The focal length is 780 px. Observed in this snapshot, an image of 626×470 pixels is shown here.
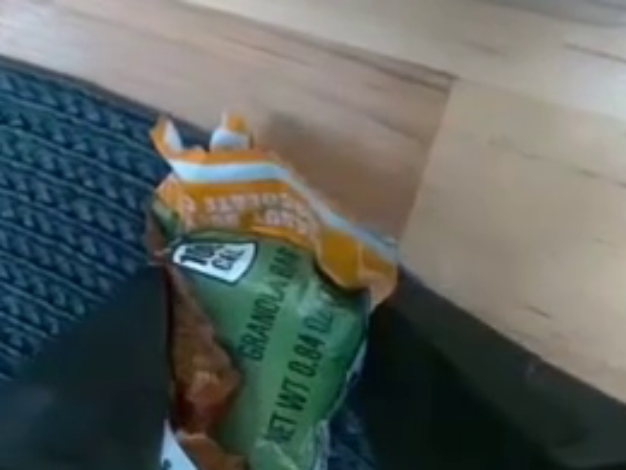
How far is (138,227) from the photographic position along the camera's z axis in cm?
11.3

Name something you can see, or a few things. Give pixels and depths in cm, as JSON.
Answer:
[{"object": "green-wrapped bar", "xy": [261, 357], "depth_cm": 8.9}]

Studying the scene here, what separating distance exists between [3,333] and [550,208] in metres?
0.083

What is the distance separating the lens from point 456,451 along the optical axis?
0.077 m

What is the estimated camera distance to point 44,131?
0.114 meters

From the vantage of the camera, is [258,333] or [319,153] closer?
[258,333]

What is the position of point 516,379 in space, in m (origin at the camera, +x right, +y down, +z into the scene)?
(0.018, 0.013, 0.075)

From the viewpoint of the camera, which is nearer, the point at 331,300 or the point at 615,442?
the point at 615,442

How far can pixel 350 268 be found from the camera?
0.300ft

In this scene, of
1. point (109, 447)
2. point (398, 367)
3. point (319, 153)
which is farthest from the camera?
point (319, 153)

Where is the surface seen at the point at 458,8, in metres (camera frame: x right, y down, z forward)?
(0.019, -0.030, 0.104)

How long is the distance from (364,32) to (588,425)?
0.059 m

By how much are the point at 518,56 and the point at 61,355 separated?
0.069m

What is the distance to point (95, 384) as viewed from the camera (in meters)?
0.069

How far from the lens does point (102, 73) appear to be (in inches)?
4.43

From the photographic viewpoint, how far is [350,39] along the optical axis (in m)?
0.107

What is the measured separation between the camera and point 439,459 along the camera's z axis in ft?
0.263
